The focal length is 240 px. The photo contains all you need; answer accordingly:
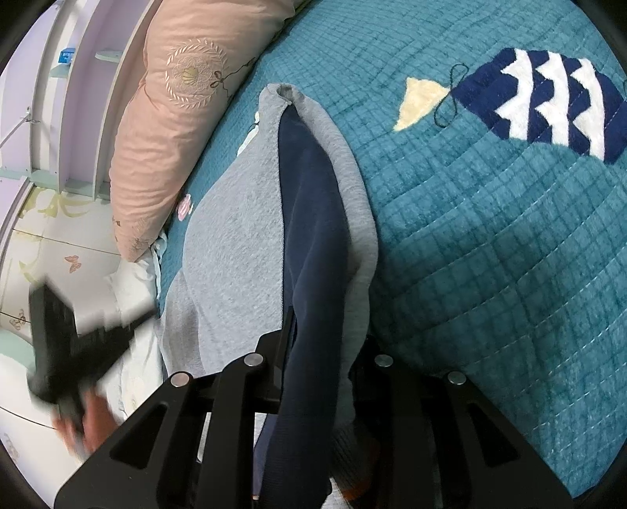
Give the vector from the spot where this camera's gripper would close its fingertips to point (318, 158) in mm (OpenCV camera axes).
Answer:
(2, -94, 5)

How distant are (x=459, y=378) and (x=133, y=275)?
79.4 cm

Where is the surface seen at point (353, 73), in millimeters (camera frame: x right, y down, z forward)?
(31, -139, 144)

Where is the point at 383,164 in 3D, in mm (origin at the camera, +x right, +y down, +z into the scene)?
(38, -48, 117)

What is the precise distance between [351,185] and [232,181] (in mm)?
116

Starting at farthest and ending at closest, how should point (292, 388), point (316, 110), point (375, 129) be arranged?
point (316, 110)
point (375, 129)
point (292, 388)

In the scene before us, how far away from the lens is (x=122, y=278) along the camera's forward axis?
0.647m

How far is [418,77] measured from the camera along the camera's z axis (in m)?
0.102

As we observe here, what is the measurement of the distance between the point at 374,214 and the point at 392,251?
22 millimetres

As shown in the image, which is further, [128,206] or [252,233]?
[128,206]

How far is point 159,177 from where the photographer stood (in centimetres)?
40.6

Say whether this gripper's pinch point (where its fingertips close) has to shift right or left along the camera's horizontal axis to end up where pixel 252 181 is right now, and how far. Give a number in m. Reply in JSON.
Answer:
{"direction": "left", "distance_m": 0.046}

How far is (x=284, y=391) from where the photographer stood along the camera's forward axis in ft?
0.218

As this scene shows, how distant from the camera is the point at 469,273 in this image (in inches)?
3.16

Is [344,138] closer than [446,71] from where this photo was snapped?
No

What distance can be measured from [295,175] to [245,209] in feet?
0.175

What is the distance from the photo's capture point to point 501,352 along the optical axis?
65mm

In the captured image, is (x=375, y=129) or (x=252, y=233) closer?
(x=375, y=129)

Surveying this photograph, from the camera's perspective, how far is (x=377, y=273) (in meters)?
0.113

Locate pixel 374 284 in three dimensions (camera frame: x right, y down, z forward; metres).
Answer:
(0.030, 0.014, 0.114)

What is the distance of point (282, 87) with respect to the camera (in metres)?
0.162

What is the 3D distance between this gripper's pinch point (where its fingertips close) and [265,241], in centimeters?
6.2

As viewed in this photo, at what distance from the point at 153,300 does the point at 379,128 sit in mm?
688

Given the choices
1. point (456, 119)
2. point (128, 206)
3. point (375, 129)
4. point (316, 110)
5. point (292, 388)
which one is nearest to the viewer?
point (292, 388)

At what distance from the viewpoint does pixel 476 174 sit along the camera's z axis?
0.263 ft

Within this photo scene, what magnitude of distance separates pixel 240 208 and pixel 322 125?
87mm

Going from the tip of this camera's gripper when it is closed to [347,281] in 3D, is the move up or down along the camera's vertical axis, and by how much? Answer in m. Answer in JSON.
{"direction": "up", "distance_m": 0.026}
